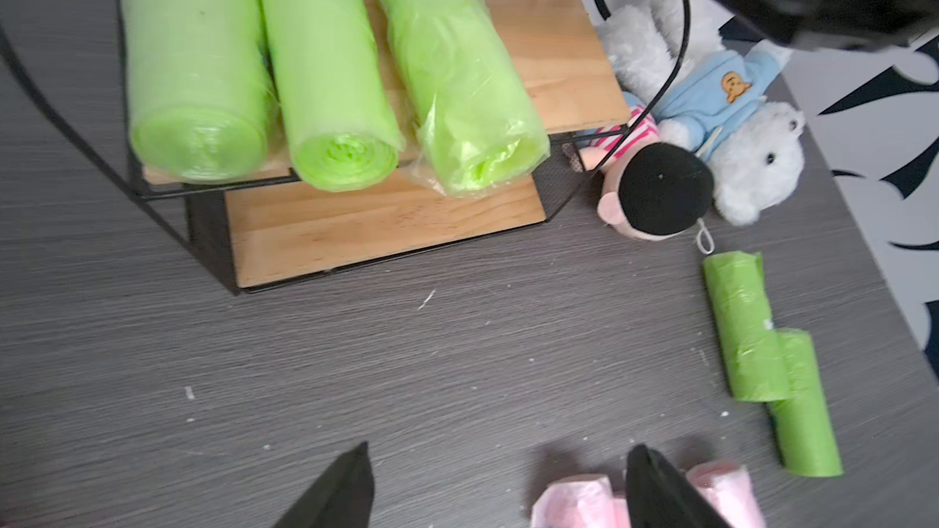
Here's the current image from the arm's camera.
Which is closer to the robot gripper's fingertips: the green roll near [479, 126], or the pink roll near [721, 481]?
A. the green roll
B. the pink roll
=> A
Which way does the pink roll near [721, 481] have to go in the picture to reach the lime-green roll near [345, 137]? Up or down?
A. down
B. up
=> B
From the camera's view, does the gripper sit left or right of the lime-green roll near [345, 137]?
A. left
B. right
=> B
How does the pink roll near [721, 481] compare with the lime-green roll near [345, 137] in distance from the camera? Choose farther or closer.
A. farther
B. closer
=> A
